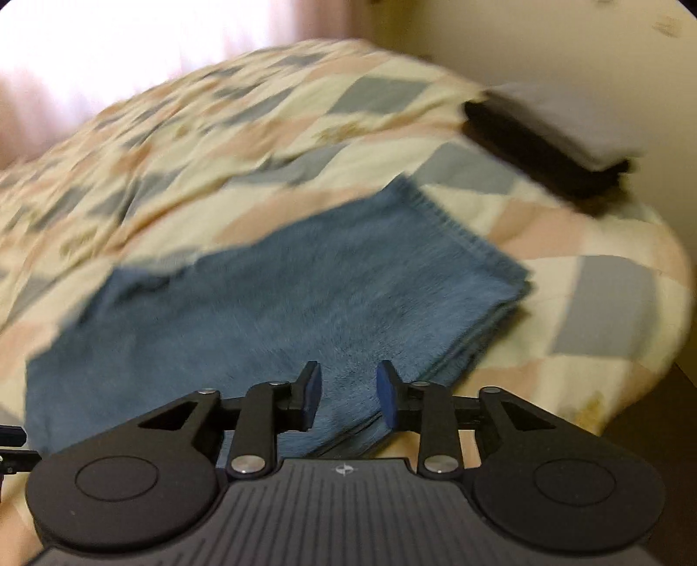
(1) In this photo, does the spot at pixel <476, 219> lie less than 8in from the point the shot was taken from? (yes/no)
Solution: no
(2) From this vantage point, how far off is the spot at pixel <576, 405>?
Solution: approx. 19.3cm
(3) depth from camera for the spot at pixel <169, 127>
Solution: approx. 59.4cm
